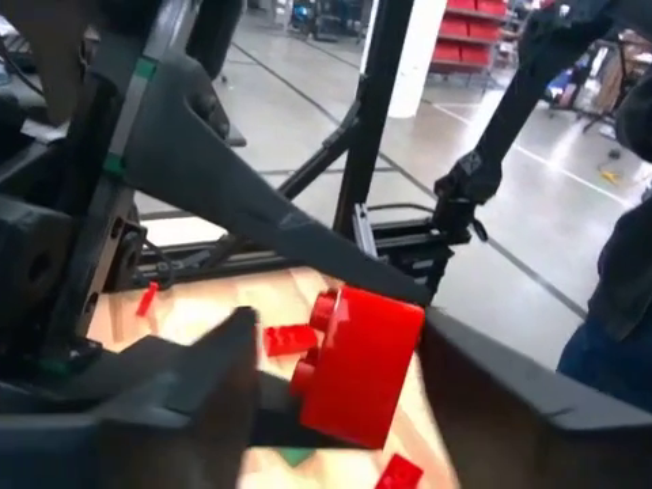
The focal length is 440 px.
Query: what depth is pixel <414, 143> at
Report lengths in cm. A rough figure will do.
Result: I'd say 380 cm.
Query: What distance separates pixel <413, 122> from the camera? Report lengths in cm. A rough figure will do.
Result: Roughly 430 cm.
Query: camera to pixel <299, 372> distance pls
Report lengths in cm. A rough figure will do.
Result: Its depth is about 10 cm.
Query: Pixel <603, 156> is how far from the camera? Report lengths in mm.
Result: 4601 mm or so.
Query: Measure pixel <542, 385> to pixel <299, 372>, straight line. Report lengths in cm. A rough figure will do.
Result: Around 5 cm, point to point.
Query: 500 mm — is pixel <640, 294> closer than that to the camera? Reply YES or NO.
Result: NO
